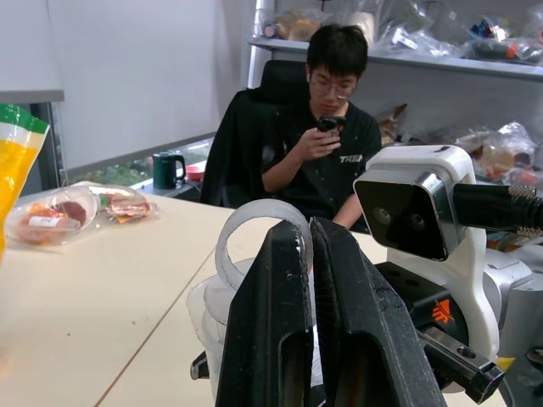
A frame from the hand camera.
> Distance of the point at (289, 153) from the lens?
about 41.9 in
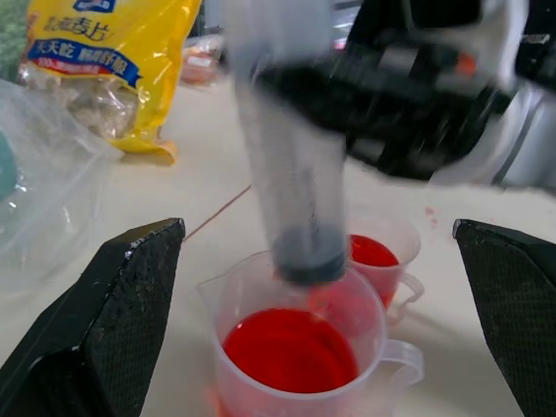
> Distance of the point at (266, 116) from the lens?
about 5.4 in
